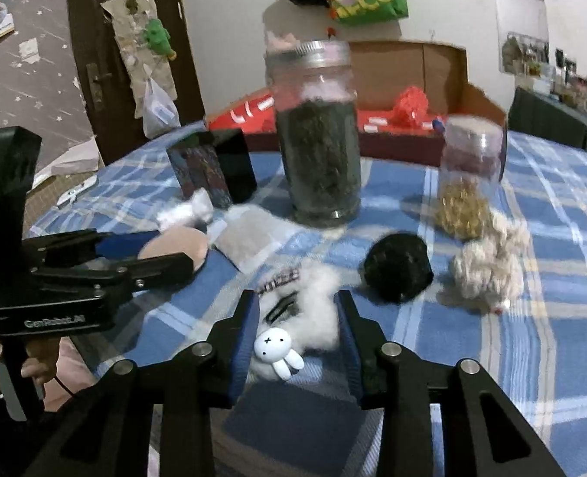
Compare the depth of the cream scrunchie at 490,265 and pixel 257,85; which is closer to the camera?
the cream scrunchie at 490,265
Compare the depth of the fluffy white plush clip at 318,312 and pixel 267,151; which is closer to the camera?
the fluffy white plush clip at 318,312
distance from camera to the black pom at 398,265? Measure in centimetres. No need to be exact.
12 centimetres
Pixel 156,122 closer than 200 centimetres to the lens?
yep
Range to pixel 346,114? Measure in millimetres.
152 millimetres
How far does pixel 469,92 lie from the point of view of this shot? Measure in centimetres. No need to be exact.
30 centimetres
